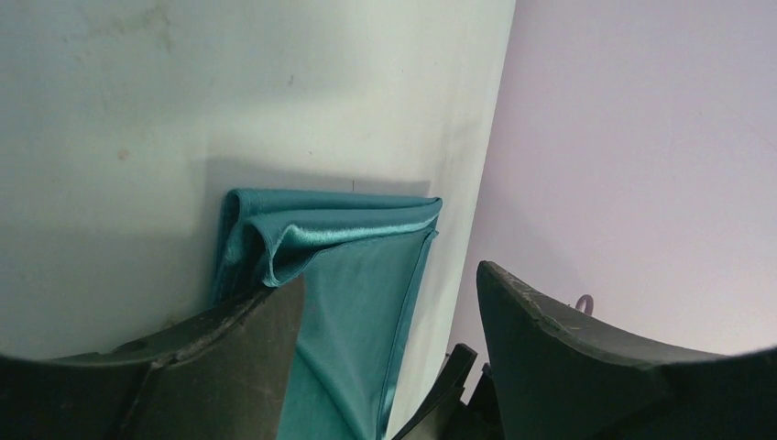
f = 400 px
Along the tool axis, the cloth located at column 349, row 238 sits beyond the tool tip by 2 cm.
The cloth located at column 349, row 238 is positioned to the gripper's left.
